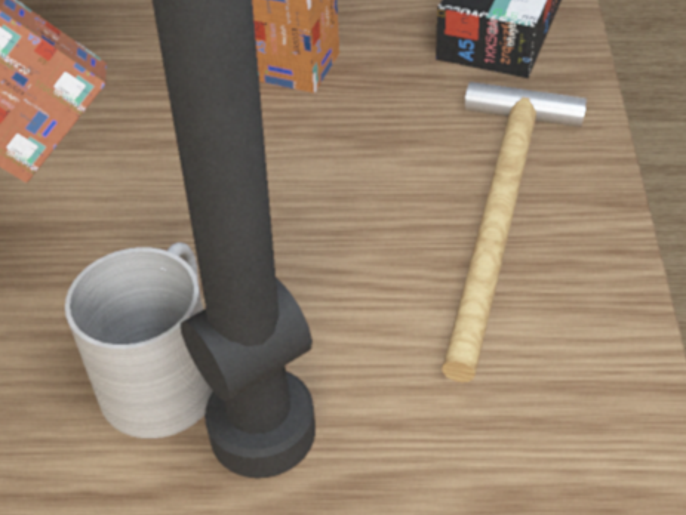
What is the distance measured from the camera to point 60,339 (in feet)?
2.66

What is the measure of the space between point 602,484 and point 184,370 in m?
0.30

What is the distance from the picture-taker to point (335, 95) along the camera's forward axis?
1003 mm

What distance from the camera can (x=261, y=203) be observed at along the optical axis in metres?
0.54

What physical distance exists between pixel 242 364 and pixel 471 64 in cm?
50.8

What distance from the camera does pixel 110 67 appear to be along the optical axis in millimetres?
1047

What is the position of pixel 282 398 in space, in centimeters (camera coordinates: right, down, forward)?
(-4.1, 9.5, 69.0)

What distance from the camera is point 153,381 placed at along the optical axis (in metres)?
0.70

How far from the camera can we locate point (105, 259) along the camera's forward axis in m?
0.72

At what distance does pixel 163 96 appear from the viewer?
3.317 feet

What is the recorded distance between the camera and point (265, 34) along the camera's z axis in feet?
3.20

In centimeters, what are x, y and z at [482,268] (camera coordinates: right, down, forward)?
(11.0, 0.9, 80.8)

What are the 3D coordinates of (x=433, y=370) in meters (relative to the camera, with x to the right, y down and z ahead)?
(0.068, 0.086, 0.775)

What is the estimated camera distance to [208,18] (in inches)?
17.30
